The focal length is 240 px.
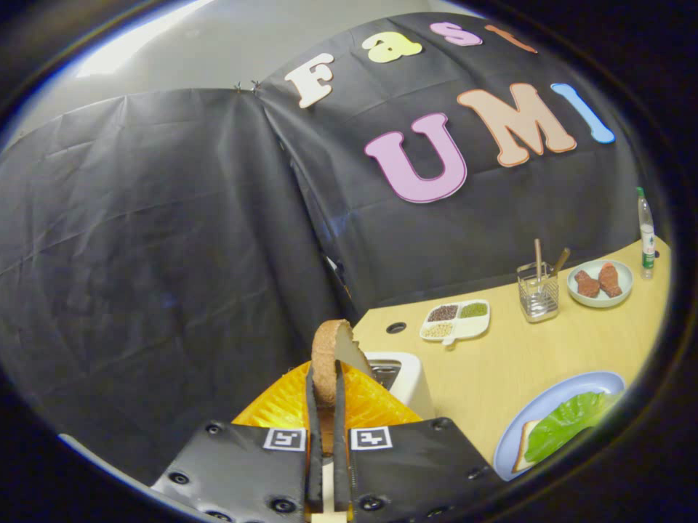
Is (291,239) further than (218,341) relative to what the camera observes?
Yes

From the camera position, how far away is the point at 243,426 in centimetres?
5.8

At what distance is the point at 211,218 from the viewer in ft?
2.110

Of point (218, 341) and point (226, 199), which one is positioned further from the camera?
point (226, 199)

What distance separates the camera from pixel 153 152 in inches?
19.72

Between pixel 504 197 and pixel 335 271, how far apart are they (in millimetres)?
720

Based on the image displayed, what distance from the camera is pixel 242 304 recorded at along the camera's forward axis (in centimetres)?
65.6

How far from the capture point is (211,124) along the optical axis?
2.265ft

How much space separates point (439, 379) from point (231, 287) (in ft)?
1.998

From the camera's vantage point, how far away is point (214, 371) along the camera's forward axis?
1.720ft

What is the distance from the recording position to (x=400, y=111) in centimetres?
69.6

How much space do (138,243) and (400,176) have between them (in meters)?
0.878

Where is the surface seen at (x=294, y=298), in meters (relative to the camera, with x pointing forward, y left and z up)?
(0.801, 0.189, -0.149)

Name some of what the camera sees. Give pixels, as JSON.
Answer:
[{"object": "leafy greens", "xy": [566, 425]}, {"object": "bottom bread", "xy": [520, 460]}, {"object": "toaster", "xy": [399, 374]}]

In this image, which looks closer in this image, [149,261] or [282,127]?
[149,261]

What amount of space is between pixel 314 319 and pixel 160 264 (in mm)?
561

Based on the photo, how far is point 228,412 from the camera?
501 mm

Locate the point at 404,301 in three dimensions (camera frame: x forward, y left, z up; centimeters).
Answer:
(90.0, -21.8, -17.8)
